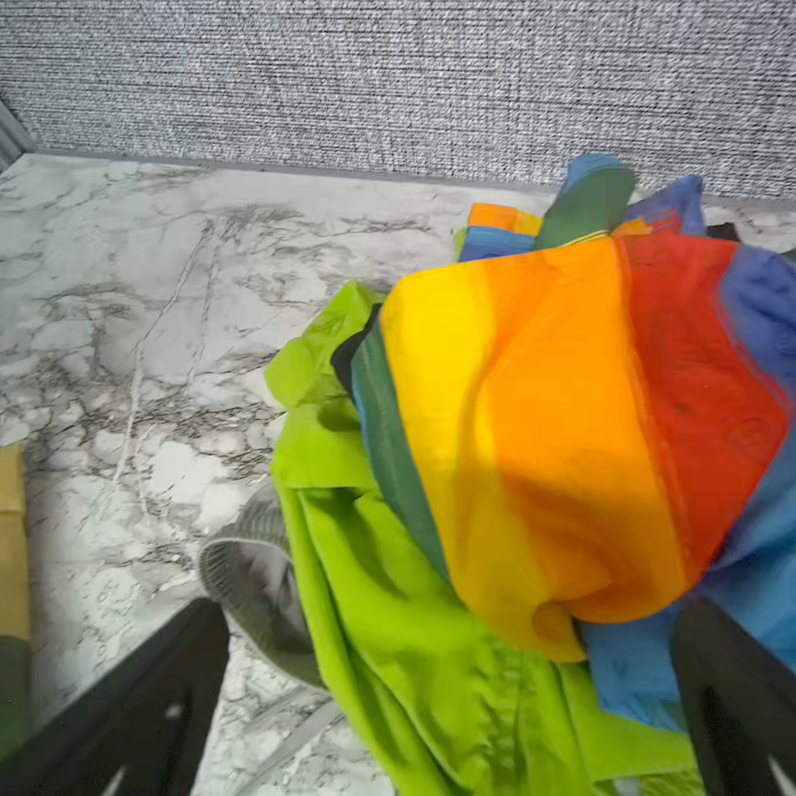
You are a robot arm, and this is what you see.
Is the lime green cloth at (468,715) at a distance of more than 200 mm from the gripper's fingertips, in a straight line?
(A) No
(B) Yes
A

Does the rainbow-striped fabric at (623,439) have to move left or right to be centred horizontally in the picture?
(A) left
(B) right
A

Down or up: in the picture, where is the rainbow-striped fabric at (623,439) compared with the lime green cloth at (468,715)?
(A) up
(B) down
A

